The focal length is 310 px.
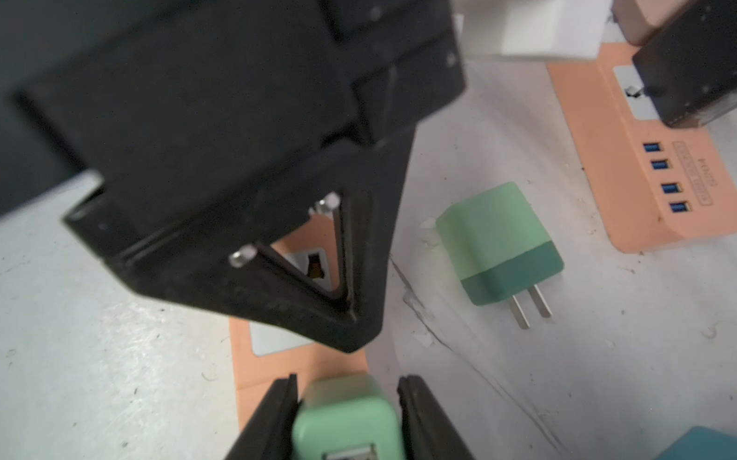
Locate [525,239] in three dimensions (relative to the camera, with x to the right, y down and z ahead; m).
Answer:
(0.072, 0.004, 0.150)

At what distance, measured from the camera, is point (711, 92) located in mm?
158

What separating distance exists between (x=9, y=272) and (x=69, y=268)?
0.026 metres

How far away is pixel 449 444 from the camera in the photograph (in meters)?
0.071

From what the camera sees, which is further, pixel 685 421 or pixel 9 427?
pixel 685 421

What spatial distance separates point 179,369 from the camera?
0.444ft

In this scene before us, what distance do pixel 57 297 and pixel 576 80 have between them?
0.300m

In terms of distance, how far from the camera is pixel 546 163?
198 millimetres

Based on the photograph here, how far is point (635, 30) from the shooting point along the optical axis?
18.6cm

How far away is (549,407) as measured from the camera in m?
0.160

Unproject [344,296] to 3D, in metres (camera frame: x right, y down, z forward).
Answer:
(-0.009, 0.021, 0.109)

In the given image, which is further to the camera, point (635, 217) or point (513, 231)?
point (635, 217)

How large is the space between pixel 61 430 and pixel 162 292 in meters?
0.124

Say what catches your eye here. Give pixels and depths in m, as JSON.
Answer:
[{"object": "green plug", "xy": [346, 422], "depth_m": 0.072}]

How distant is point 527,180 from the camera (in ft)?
0.630

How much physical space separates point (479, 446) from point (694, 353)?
129mm

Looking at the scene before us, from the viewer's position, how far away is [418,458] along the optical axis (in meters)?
0.077

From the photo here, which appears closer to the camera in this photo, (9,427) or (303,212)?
(303,212)
